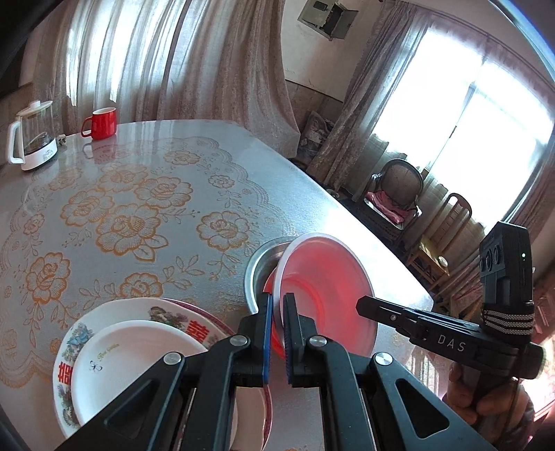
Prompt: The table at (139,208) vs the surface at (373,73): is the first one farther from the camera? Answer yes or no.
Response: No

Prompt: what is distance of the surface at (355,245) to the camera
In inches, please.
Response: 17.2

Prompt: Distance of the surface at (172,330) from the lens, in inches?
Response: 6.6

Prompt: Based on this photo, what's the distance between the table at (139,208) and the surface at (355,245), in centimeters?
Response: 42.9

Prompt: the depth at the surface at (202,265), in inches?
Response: 10.9

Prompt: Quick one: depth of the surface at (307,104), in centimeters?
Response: 229.9

